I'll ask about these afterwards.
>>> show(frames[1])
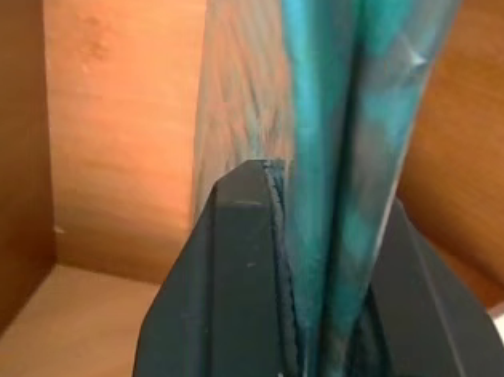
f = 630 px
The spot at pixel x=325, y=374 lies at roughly seven centimetres from the camera.
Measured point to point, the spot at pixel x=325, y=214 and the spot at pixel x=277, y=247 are one centimetre apart.
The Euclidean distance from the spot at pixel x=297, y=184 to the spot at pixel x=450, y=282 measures two centimetres.
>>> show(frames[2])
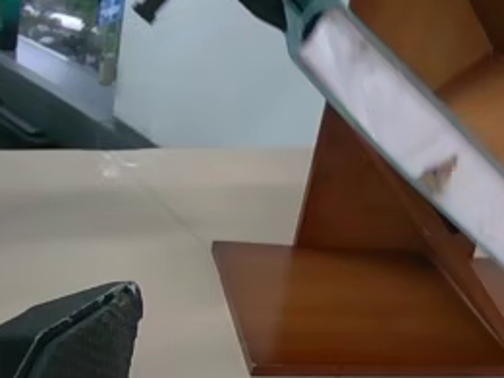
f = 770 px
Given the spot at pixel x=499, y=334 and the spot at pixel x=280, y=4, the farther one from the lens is the spot at pixel x=499, y=334.
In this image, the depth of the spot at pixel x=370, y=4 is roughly fifty-two centimetres.
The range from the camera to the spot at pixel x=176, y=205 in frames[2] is sixty-three centimetres.
